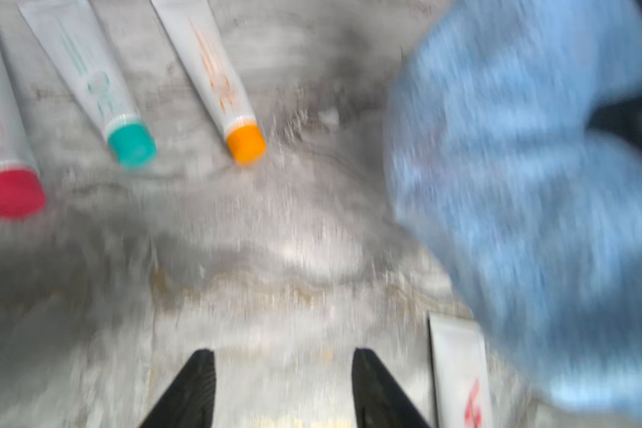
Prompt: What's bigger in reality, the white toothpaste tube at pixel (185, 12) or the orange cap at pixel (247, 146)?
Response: the white toothpaste tube

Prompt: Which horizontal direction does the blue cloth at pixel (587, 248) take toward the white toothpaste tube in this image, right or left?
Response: left

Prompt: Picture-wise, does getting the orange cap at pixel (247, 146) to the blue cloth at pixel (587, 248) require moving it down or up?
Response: down

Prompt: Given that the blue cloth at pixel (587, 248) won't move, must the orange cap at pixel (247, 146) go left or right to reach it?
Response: right

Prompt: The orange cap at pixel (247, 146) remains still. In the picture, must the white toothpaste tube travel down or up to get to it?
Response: down

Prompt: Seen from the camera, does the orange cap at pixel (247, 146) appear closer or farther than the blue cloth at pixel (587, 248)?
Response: farther

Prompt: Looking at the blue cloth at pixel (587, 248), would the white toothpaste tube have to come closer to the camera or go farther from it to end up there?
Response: closer

